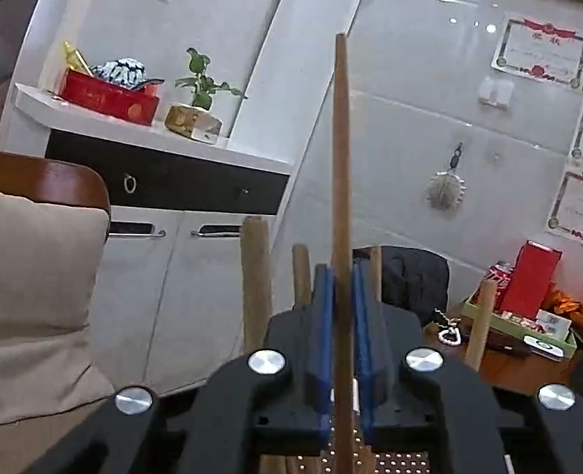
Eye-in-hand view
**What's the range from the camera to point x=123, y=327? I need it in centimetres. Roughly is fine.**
The depth is 113 centimetres.

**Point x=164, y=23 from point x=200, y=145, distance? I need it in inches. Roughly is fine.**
Around 18 inches.

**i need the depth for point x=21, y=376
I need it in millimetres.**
Looks like 591 millimetres.

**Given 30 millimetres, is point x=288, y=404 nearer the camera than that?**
nope

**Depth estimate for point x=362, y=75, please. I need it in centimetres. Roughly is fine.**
Its depth is about 134 centimetres.

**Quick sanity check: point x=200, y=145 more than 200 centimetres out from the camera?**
nope

